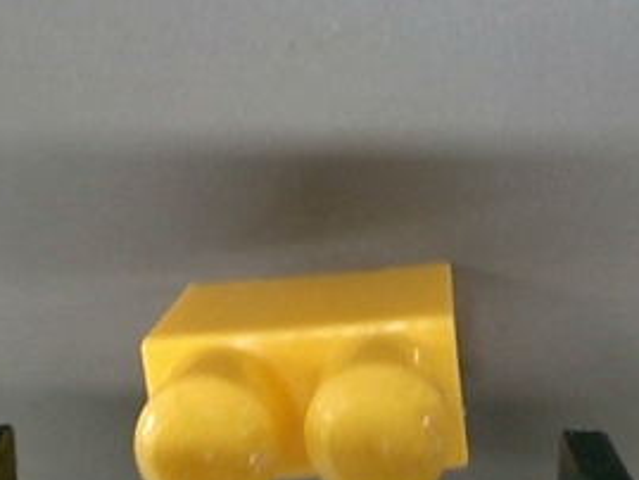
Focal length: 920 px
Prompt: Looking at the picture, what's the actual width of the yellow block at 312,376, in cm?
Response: 5.8

